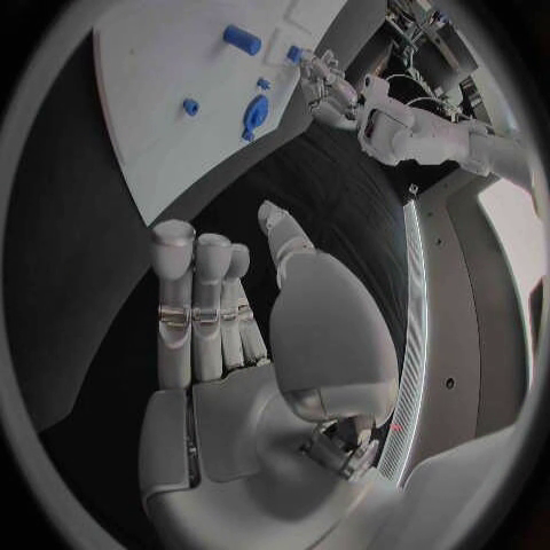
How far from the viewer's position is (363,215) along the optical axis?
1051 millimetres

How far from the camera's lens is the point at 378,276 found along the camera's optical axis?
1001 mm

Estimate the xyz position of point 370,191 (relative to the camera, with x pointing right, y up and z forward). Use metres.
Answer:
(0.930, 0.606, 1.189)

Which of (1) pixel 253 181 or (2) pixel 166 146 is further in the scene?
(1) pixel 253 181

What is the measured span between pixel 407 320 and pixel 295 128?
1.604 m

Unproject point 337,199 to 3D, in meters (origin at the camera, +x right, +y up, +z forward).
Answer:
(0.453, 0.397, 0.948)

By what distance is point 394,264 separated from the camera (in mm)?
1153

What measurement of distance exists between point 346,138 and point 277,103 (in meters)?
1.466

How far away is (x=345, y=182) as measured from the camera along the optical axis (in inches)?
40.67

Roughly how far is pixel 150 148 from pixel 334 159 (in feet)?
4.179

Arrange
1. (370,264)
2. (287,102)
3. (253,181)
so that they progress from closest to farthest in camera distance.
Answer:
(287,102), (253,181), (370,264)

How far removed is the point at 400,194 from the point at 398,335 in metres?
1.582

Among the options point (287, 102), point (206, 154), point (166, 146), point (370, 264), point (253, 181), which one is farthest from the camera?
point (370, 264)

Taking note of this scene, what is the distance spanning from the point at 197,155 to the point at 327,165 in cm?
106.1

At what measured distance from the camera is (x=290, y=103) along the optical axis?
32.9cm

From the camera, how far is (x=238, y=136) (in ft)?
0.845

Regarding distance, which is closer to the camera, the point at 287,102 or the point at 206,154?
the point at 206,154

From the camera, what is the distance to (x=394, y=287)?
1.090 m

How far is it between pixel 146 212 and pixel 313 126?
1353 millimetres

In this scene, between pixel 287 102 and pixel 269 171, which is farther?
pixel 269 171

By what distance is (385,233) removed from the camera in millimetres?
1170

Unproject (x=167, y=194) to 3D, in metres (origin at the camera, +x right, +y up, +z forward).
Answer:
(-0.157, 0.097, 0.195)

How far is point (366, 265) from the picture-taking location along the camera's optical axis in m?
0.952
